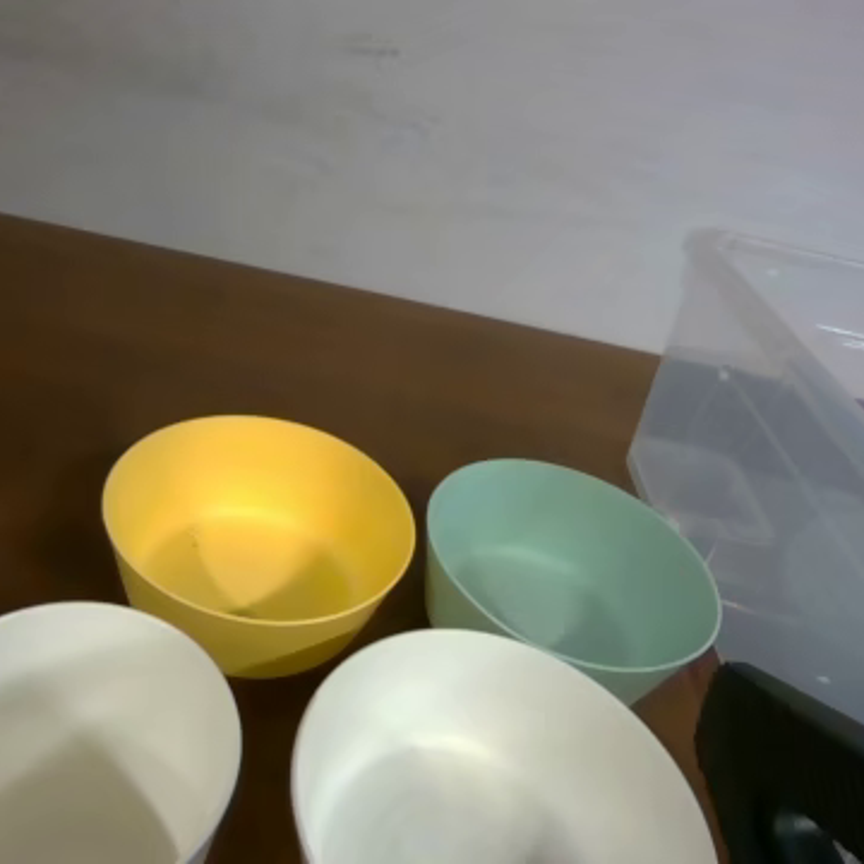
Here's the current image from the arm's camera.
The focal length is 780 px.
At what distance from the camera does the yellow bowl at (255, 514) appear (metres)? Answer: 0.359 m
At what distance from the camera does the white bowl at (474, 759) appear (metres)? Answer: 0.271 m
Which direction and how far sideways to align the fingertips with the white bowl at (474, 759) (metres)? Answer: right 0.048 m
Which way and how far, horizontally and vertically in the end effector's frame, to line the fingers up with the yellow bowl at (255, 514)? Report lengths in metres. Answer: left 0.037 m and down 0.119 m
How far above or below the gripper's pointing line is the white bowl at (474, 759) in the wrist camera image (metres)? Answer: down 0.149 m
